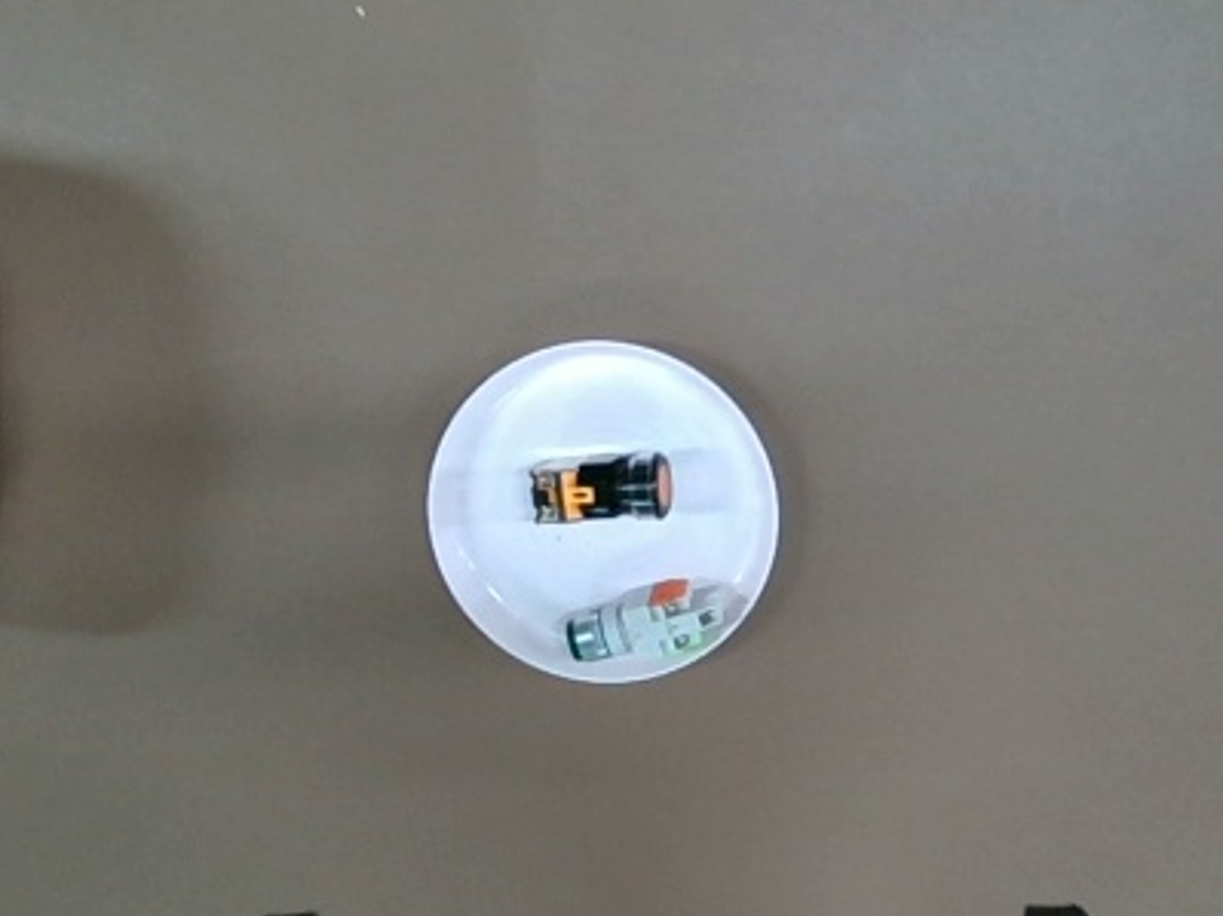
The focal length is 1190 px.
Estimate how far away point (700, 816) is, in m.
0.679
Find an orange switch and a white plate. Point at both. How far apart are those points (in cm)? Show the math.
Orange switch: at (599, 491), depth: about 61.9 cm
White plate: at (488, 574), depth: about 64.1 cm
Offset in the image plane: about 7.7 cm
Depth offset = 64.1 - 61.9 = 2.2 cm
Straight-line distance = sqrt(offset in the image plane^2 + depth offset^2) = sqrt(7.7^2 + 2.2^2) = 8.0 cm
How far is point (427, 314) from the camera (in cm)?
62.1
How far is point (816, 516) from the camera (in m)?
0.637
